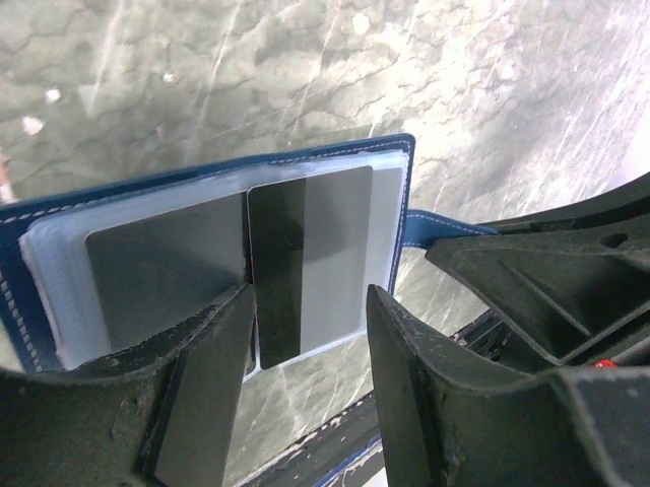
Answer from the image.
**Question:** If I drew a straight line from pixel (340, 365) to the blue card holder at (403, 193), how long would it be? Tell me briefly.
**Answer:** Estimated: 11.4 centimetres.

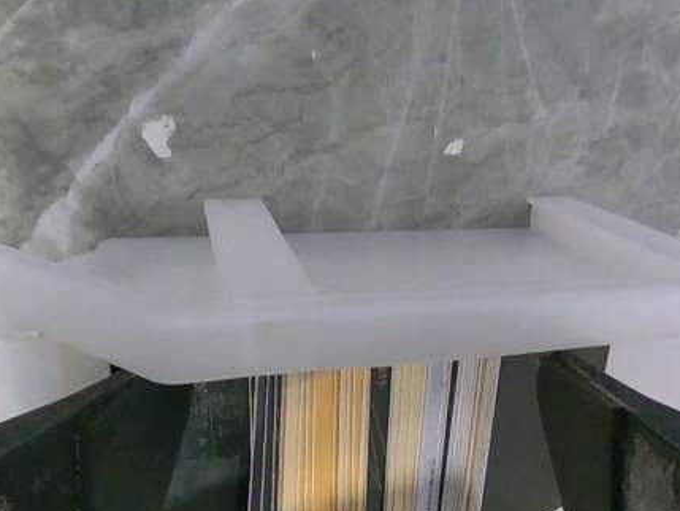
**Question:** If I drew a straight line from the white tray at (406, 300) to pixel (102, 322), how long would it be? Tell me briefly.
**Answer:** Estimated: 4.6 centimetres.

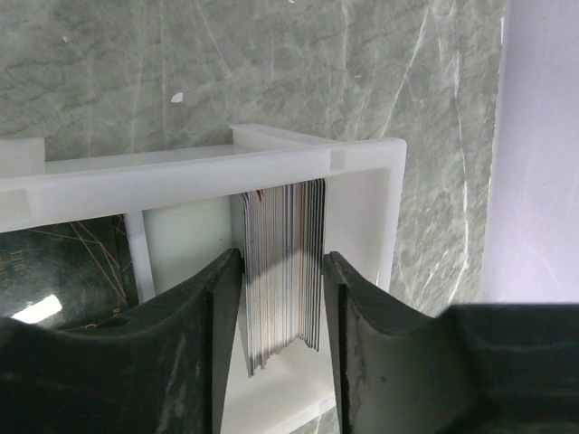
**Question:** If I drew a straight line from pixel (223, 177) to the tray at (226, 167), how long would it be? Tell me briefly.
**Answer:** Estimated: 0.3 centimetres.

